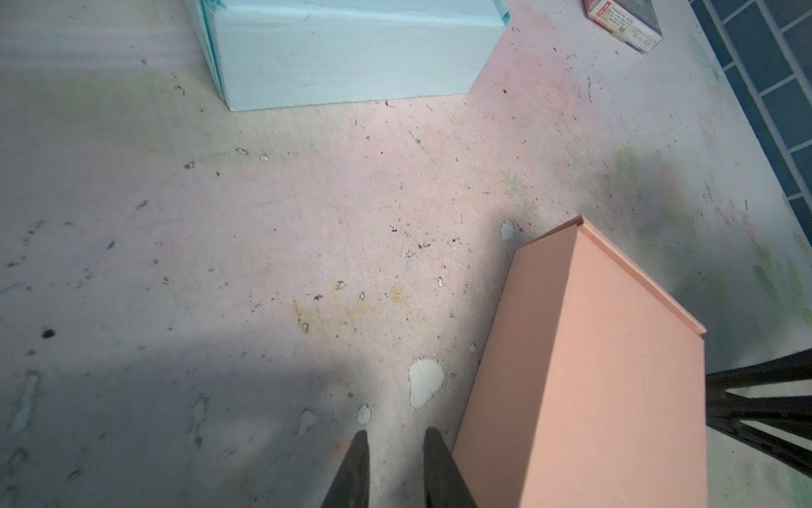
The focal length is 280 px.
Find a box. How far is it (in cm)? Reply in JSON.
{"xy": [582, 429], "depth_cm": 10.9}
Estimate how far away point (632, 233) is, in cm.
23.2
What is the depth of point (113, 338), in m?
0.097
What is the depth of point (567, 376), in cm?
11.2
